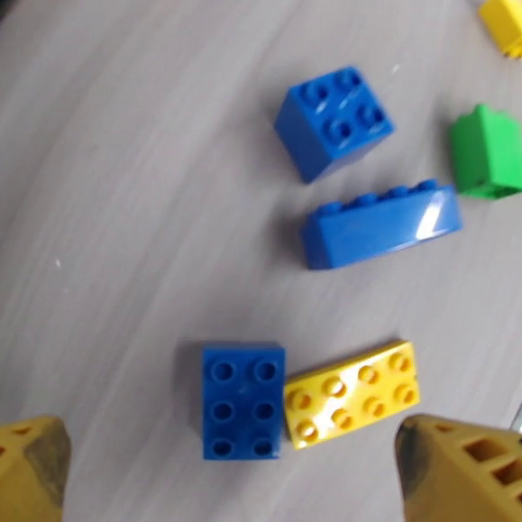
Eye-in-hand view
The yellow brick at (352, 394) is not as close as the blue six-stud brick at (242, 400) to which side edge of the photo, right or left?
A. right
B. left
B.
Moving the yellow brick at (352, 394) which way, left or right, would make it less off-centre in the picture?
A. left
B. right
A.
